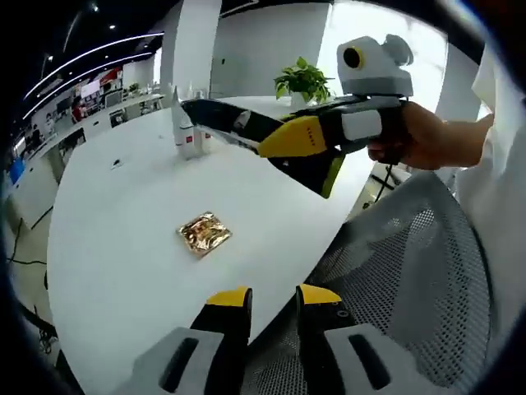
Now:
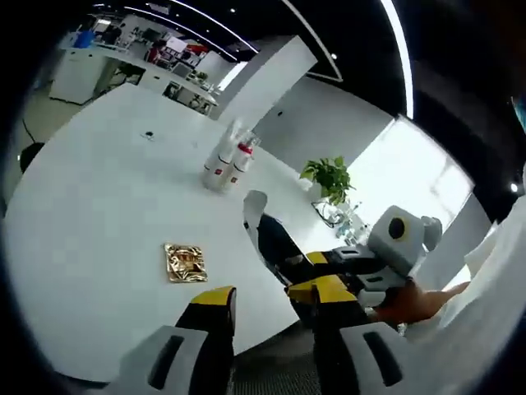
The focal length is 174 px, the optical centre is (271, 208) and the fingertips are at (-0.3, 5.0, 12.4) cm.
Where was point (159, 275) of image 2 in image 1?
[184, 259]
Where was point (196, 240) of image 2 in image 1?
[203, 206]
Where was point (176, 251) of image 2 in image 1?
[189, 228]
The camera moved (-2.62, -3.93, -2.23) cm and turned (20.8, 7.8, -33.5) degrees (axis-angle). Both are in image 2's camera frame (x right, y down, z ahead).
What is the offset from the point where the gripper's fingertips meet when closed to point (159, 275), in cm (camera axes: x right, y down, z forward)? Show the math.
Match in image 1: (184, 259)
Lens distortion: too large to triangulate
Estimated depth ≈ 18.0 cm
Right of the camera ≈ -14.7 cm
Down from the camera ≈ 8.7 cm
Offset = (right, down, depth) - fingertips = (-14.7, 8.7, 18.0) - (-0.3, 5.0, 12.4) = (-14.4, 3.7, 5.6) cm
Between the fingers? no
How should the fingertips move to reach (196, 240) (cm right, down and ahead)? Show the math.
Match in image 1: (203, 206)
Lens distortion: too large to triangulate
Estimated depth ≈ 27.4 cm
Right of the camera ≈ -12.7 cm
Down from the camera ≈ 5.5 cm
Offset = (right, down, depth) - fingertips = (-12.7, 5.5, 27.4) - (-0.3, 5.0, 12.4) = (-12.4, 0.5, 15.0) cm
Between the fingers? no
